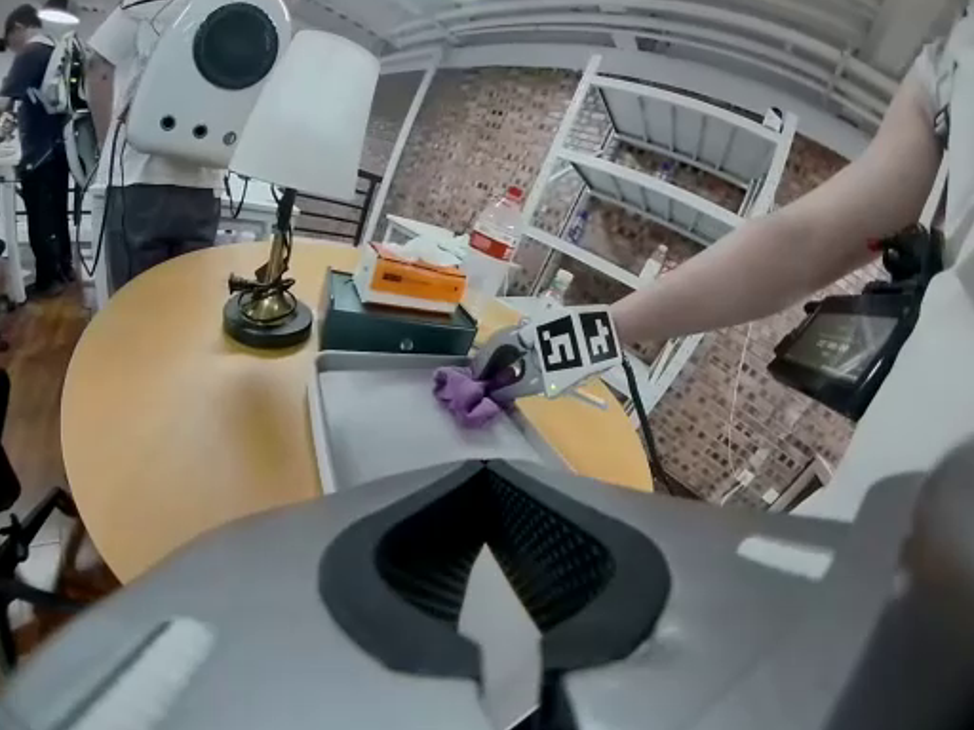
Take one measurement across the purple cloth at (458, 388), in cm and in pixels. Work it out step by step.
Actual span: about 10.1 cm
Edge pixels: (440, 368), (487, 420)
Span in pixels = sqrt((487 - 440)^2 + (420 - 368)^2) = 70 px
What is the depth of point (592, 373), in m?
0.268
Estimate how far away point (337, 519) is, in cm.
6.2
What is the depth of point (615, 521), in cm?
6.2
